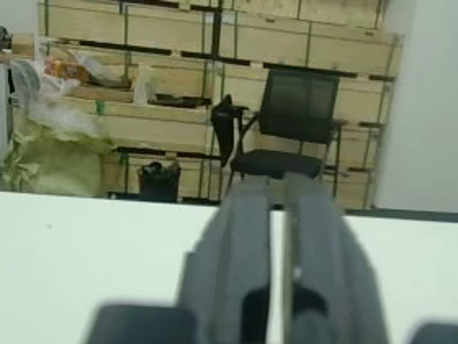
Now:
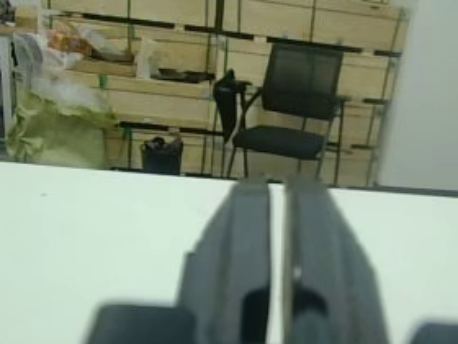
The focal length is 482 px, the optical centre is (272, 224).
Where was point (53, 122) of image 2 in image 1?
[49, 147]
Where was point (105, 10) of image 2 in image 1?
[102, 37]
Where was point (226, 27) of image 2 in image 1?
[223, 53]
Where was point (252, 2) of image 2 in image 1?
[248, 29]
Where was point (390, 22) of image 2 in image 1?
[384, 47]
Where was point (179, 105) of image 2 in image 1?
[176, 130]
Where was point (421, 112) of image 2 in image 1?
[416, 135]
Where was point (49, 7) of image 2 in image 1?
[47, 34]
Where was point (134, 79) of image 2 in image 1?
[132, 104]
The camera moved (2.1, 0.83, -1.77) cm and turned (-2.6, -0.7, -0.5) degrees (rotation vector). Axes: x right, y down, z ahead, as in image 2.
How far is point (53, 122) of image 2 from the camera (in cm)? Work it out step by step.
In image 1: (49, 147)
Lens distortion: small
Without the rotation = (49, 147) rotated by (2.6, 0.7, 0.5) degrees = (55, 123)
Disparity in x = 55 − 53 = 2 px, too small to triangulate
Depth by eye ≈ 215.2 cm
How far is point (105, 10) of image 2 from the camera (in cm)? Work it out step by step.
In image 1: (102, 37)
Lens distortion: small
Without the rotation = (102, 37) rotated by (2.6, 0.7, 0.5) degrees = (107, 11)
Disparity in x = 107 − 105 = 2 px, too small to triangulate
Depth by eye ≈ 268.5 cm
